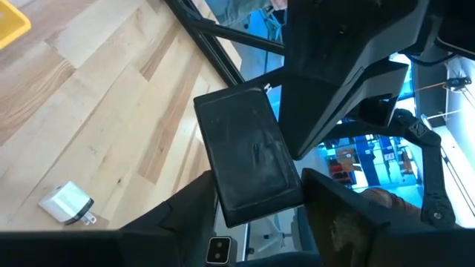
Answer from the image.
the white plug depth estimate (cm) = 23.3
the white plug - width (cm) = 4.5
